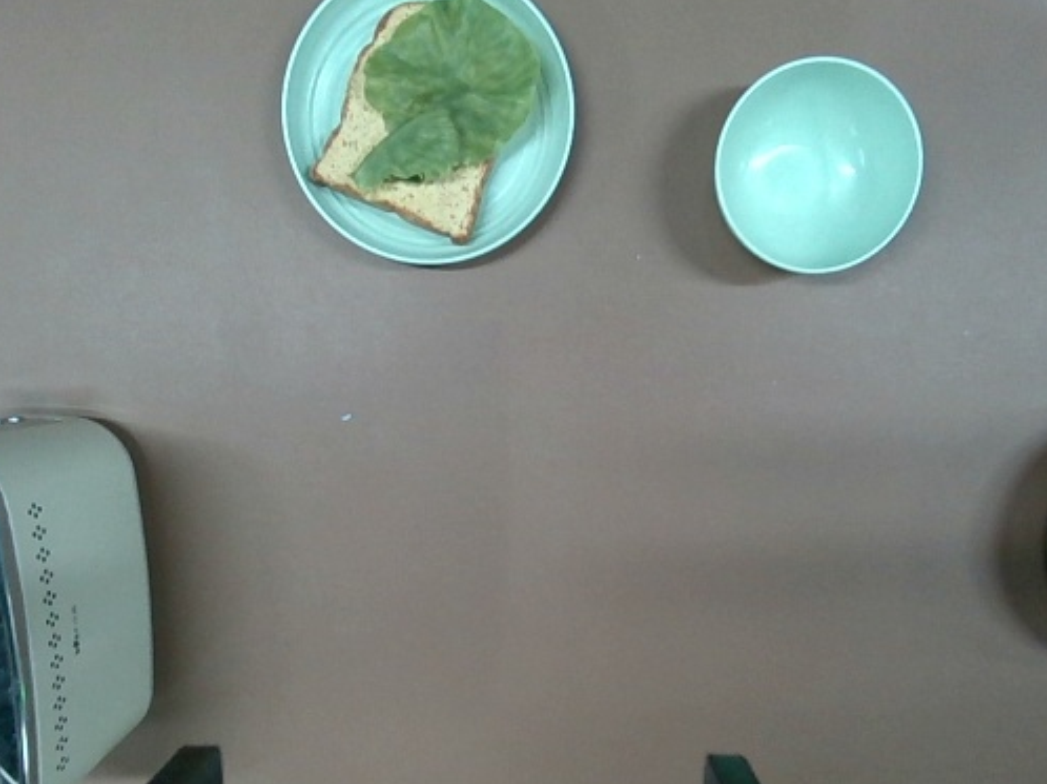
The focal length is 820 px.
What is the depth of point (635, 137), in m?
0.573
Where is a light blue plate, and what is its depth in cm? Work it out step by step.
Pixel: (530, 167)
Endpoints: (282, 120), (572, 120)
Size in the image = 572 − 282 = 290 px
Real size ≈ 19.8 cm
Distance = focal length × real size / size in the image = 820 × 19.8 / 290 = 56.0 cm
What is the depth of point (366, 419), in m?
0.606
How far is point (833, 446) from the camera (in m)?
0.606
